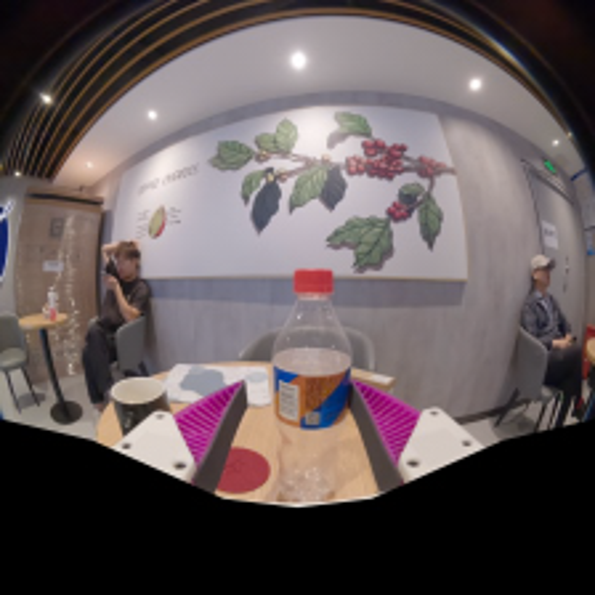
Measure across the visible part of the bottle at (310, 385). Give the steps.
True span: about 5.6 cm
Opposite edges: (274, 385), (349, 385)
Span in the image = 349 - 274 = 75 px
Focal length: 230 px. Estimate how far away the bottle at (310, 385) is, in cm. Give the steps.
Depth = focal length * true span / span in the image = 230 * 5.6 / 75 = 17.2 cm
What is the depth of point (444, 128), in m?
1.045
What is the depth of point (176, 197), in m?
1.519
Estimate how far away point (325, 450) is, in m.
0.166
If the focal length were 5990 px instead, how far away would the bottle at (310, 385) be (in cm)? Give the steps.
Depth = focal length * true span / span in the image = 5990 * 5.6 / 75 = 447.3 cm
